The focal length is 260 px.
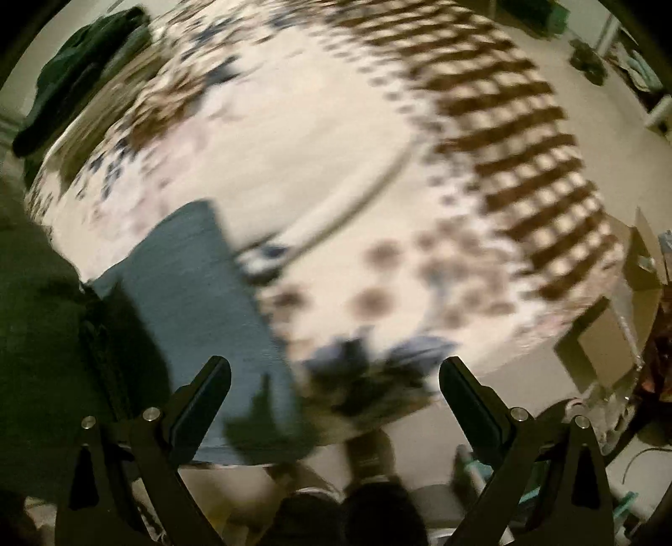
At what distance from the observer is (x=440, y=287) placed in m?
0.162

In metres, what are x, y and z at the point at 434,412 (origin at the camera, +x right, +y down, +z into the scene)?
(0.278, 0.351, 0.605)

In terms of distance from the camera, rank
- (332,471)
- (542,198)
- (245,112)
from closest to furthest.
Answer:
(542,198) → (245,112) → (332,471)

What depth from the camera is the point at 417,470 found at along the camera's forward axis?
1.924 ft

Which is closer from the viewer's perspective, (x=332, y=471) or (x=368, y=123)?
(x=368, y=123)

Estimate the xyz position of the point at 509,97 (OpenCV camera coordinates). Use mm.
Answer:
(151, -160, 137)

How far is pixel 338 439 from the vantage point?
0.568 feet

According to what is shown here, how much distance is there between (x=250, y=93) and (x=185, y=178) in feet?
0.315

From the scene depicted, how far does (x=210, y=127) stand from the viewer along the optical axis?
181 millimetres

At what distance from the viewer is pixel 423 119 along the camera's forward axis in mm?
157

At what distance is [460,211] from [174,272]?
219 mm

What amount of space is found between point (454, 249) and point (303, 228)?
4.17 inches

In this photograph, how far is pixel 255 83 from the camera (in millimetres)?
175

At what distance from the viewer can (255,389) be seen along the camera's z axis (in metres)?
0.164

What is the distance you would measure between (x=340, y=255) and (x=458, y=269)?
8.3cm

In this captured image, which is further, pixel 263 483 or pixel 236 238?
pixel 263 483

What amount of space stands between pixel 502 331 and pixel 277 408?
16.4 cm

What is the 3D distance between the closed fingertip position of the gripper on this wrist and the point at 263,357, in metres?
0.062

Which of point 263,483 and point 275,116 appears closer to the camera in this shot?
point 275,116

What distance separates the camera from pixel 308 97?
0.539 ft

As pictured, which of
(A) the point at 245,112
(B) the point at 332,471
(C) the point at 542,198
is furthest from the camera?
(B) the point at 332,471

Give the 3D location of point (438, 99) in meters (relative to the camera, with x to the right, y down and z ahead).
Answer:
(0.083, -0.145, 0.152)

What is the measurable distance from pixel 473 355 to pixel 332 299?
0.108m

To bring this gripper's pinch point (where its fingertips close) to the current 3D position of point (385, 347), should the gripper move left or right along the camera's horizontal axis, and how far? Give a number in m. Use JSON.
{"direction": "right", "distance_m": 0.035}

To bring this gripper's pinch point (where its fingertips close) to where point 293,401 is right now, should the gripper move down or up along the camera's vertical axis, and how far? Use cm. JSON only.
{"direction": "down", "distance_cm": 4.3}

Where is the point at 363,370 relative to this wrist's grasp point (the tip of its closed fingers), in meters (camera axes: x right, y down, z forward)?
(0.020, 0.024, 0.045)

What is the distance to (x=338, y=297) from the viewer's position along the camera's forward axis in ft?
0.602
